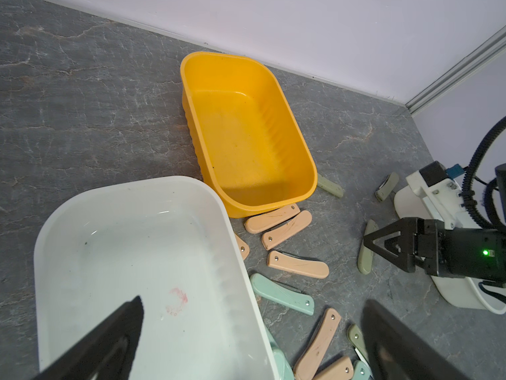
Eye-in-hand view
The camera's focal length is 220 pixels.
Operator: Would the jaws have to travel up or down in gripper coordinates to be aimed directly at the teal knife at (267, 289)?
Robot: down
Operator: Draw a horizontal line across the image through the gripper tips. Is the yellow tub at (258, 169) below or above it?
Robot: above
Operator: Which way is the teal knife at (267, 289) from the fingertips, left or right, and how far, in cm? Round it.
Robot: right 3 cm
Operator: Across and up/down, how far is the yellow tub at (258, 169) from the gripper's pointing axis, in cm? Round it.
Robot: right 2 cm; down 6 cm
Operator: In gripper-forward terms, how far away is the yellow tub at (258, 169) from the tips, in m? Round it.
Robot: 0.28 m
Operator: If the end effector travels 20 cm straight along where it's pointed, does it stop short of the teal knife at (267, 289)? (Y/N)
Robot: N
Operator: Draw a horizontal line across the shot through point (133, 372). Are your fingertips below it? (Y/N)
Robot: N
